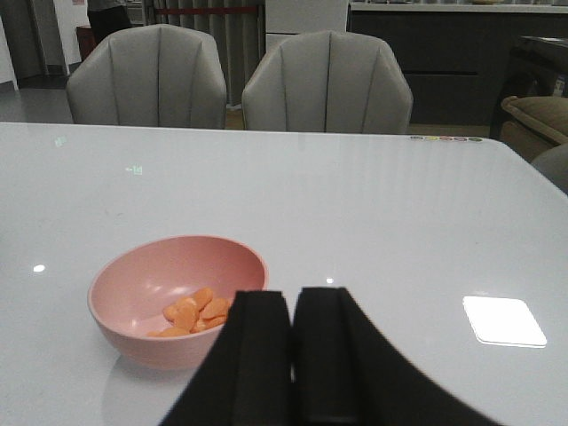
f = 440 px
Operator: Tell me the distance between the camera and the spot at pixel [139, 379].
Robot: It's 12.8in away.
Operator: In this picture, how far from the camera is the spot at pixel [114, 358]?
Robot: Roughly 13.6in from the viewpoint.
Operator: Distance of the spot at pixel [310, 67] from the lens?
Robot: Around 51.3in.
Operator: Can you tell how far the spot at pixel [556, 336] is from the camera?
Robot: The spot at pixel [556, 336] sits about 14.7in away.
Operator: Depth estimate for the spot at pixel [186, 49], please.
Robot: 52.8in, roughly.
Operator: What's the distance from my viewpoint to the spot at pixel [315, 119]?
Robot: It's 52.4in away.
